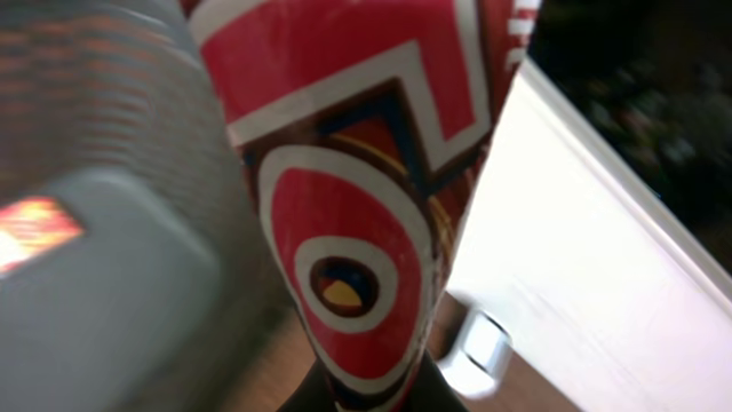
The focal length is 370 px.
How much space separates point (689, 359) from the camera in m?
0.600

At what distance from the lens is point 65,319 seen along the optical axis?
36.3cm

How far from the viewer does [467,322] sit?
0.652 metres

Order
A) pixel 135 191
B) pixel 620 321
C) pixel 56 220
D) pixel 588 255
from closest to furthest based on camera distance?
pixel 56 220, pixel 135 191, pixel 588 255, pixel 620 321

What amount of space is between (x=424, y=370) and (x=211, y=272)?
0.450 meters

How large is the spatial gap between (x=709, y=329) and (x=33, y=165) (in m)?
0.888

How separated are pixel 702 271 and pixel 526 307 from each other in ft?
0.839

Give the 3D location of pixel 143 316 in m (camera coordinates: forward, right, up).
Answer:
(0.400, -0.244, -0.119)

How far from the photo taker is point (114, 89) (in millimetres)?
354

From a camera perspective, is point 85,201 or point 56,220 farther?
point 85,201

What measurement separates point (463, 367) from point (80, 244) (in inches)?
21.52

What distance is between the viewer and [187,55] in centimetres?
33.4

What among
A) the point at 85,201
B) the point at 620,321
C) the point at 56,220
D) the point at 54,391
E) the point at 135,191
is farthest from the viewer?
the point at 620,321

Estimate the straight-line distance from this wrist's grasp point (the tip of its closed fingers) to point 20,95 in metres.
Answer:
0.359

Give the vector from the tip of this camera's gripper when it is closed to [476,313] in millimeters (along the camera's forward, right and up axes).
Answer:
(562, 192, -154)

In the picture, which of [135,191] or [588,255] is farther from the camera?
[588,255]

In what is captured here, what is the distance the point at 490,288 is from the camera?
67.6cm

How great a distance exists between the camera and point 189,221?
468 mm

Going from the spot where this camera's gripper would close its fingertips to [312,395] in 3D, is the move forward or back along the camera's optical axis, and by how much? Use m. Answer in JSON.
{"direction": "back", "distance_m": 0.036}

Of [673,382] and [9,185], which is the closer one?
[9,185]

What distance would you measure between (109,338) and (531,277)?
592mm

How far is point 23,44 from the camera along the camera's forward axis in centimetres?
26.4

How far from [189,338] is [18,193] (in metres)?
0.224

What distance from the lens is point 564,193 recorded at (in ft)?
1.680

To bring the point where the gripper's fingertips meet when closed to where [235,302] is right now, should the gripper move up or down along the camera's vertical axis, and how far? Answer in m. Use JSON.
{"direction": "down", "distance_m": 0.086}

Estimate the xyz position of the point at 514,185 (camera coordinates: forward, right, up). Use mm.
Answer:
(532, 209, 30)

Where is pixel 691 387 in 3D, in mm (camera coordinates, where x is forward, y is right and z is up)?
(634, 556, -311)
